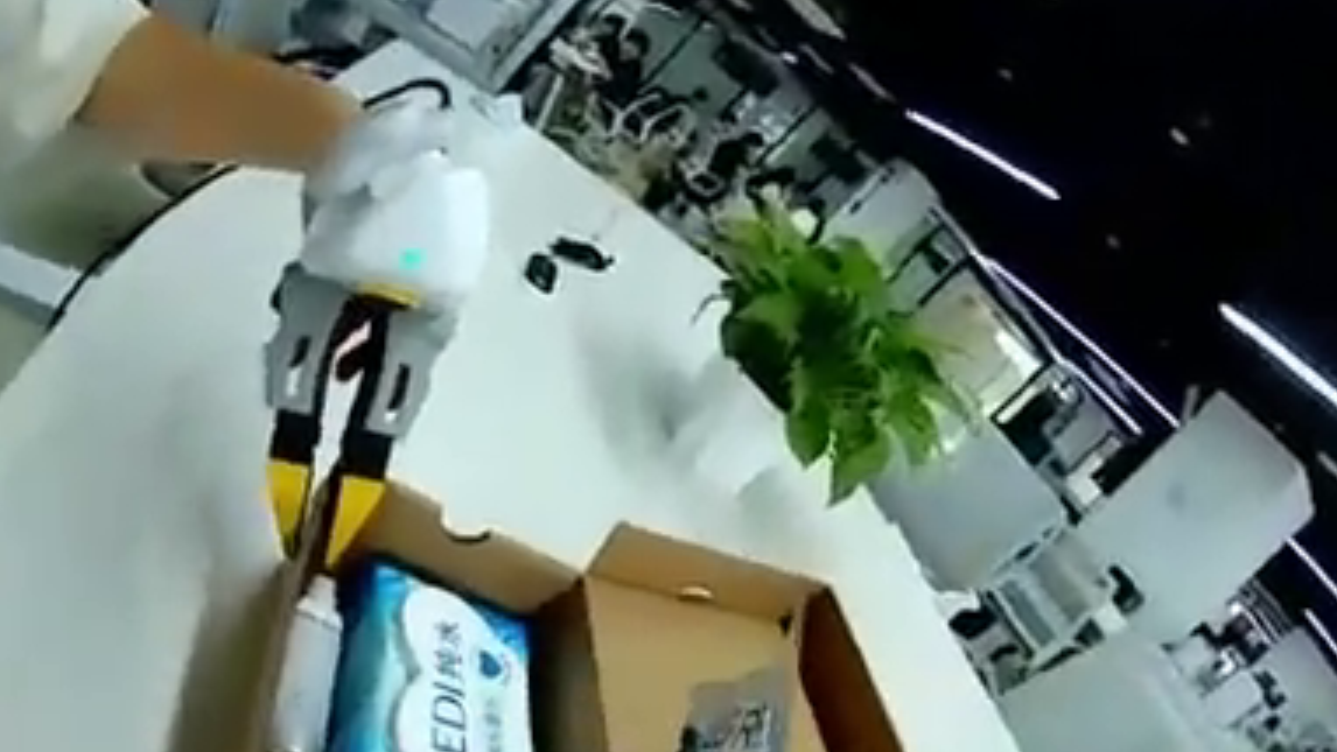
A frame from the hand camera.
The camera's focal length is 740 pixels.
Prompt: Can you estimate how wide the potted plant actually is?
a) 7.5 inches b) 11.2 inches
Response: a)

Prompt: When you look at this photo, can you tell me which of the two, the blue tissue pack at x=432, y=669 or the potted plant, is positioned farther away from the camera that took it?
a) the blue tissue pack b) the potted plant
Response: b)

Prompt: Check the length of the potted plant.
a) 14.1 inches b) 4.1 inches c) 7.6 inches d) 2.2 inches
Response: a)

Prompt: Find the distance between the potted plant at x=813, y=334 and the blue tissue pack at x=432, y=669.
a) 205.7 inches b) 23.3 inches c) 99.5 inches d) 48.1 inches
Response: b)

